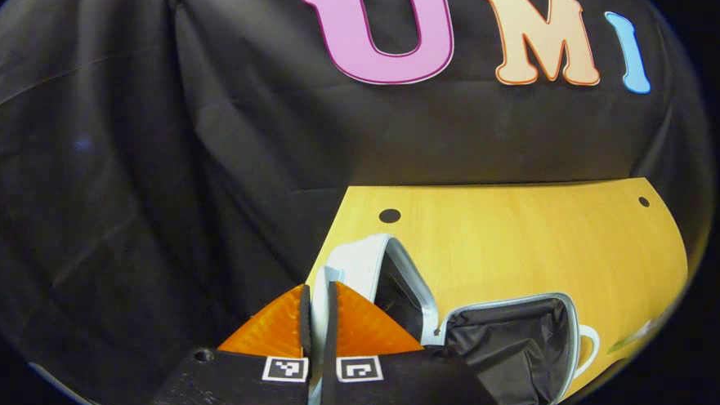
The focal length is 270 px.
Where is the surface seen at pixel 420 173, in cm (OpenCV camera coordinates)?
(16.5, -8.6, 69.1)

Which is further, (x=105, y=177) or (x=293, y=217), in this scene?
(x=293, y=217)

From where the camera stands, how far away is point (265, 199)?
838 millimetres

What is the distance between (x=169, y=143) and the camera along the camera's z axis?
1.741 ft

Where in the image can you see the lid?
(364,264)

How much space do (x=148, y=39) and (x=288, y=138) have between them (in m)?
0.524

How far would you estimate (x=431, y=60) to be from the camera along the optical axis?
0.459 metres

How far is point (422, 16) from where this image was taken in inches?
15.23

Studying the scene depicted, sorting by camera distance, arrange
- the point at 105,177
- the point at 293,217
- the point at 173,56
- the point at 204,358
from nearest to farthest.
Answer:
the point at 204,358
the point at 105,177
the point at 173,56
the point at 293,217

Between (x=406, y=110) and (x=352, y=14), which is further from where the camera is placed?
(x=406, y=110)

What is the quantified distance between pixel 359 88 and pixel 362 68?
0.058m

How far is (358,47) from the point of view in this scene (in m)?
0.464

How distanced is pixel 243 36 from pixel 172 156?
40.1 centimetres

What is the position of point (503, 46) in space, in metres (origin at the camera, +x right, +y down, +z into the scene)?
(0.327, -0.362, 0.403)

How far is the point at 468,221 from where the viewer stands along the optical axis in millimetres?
552

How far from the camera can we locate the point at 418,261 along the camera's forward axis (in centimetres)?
48.1

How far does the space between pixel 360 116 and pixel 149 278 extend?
0.705 m

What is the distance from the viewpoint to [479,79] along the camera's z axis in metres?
0.480
